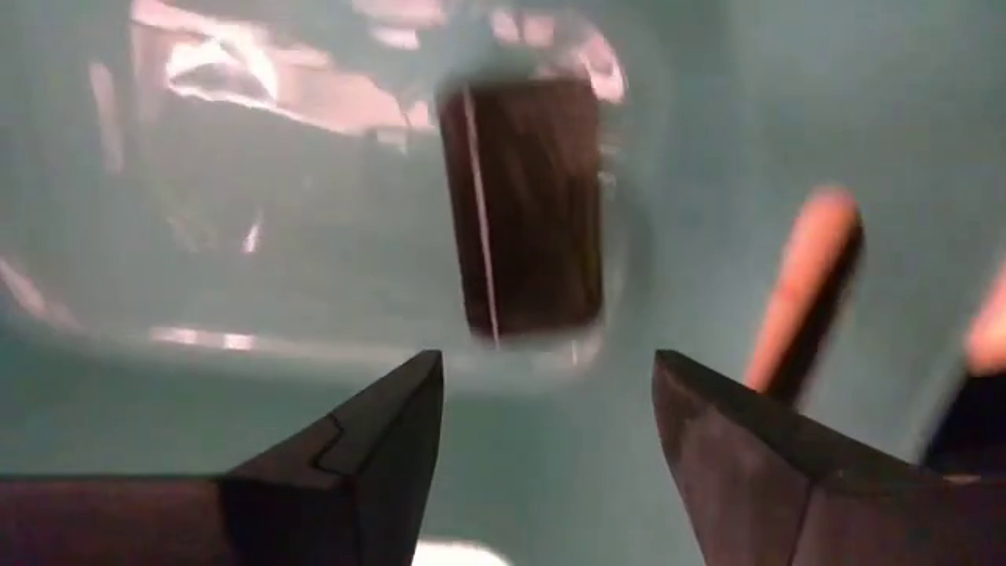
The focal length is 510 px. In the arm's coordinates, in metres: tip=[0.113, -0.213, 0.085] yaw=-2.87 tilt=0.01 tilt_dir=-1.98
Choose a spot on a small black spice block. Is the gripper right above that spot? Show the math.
Small black spice block: pixel (519, 126)
Going straight down, the gripper lands at: (533, 260)
Gap right in the image ≈ -0.006 m
Gap up in the image ≈ 0.049 m
Image right, in the arm's axes = (cos(yaw), sin(yaw)) = (cos(-2.87), sin(-2.87)) = (-0.963, -0.268)
Image up, in the arm's axes = (-sin(yaw), cos(yaw)) = (0.268, -0.963)
Move = gap right · image right + gap up · image up = -0.006 · (-0.963, -0.268) + 0.049 · (0.268, -0.963) = (0.019, -0.046) m
Goal = tip + move = (0.113, -0.213) + (0.019, -0.046) = (0.132, -0.259) m
Distance to move = √(0.019² + (-0.046)²) = 0.050 m
Lined up (within 0.02 m)? 0.050 ≥ 0.02, so no
